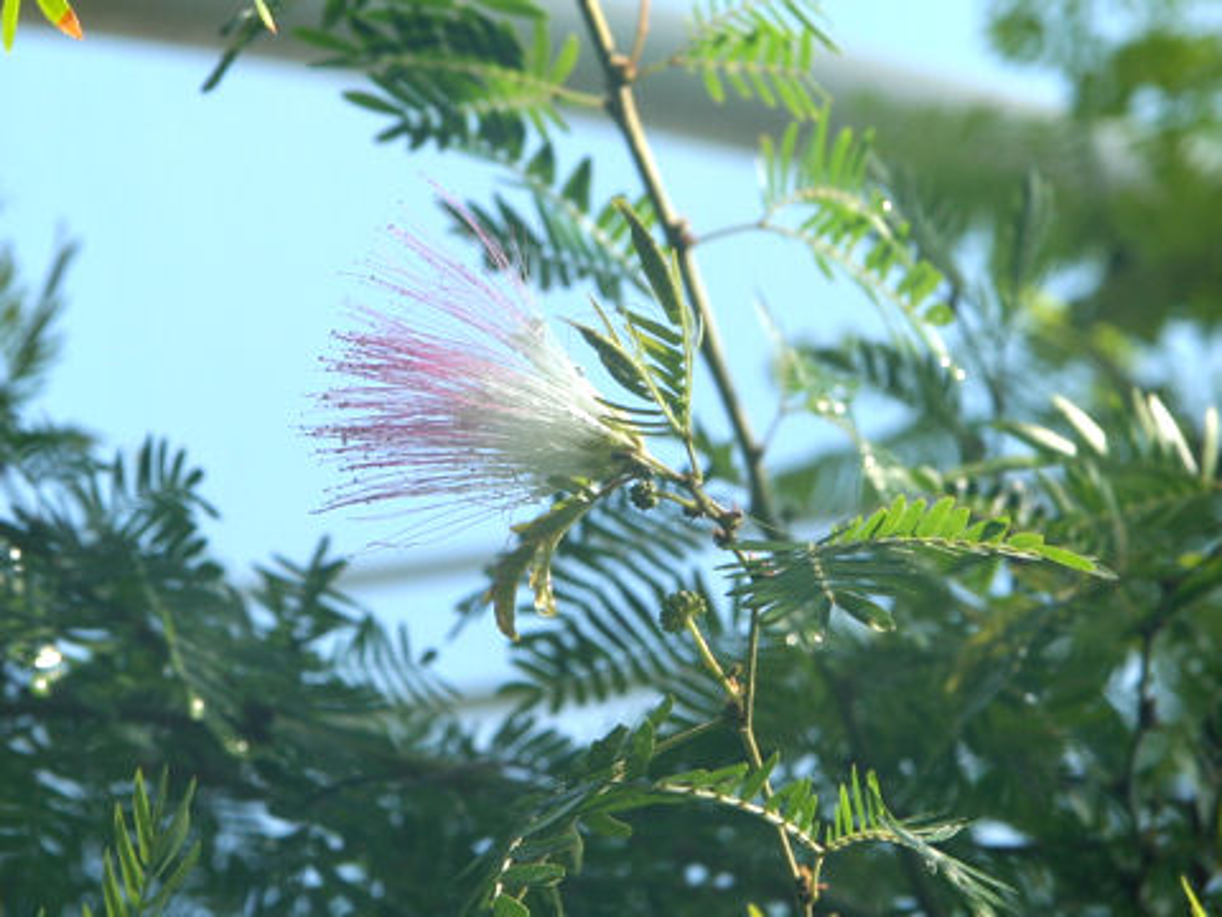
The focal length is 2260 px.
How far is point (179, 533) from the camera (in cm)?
33.6
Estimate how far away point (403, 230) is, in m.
0.269
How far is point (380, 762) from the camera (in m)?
0.337
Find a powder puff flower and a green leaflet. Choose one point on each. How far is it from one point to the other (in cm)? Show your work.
Powder puff flower: pixel (464, 396), depth ≈ 27.0 cm
Green leaflet: pixel (884, 561), depth ≈ 26.4 cm
Offset across the image ≈ 5.3 cm
Depth offset = 27.0 - 26.4 = 0.6 cm
Distance = sqrt(offset across the image^2 + depth offset^2) = sqrt(5.3^2 + 0.6^2) = 5.3 cm
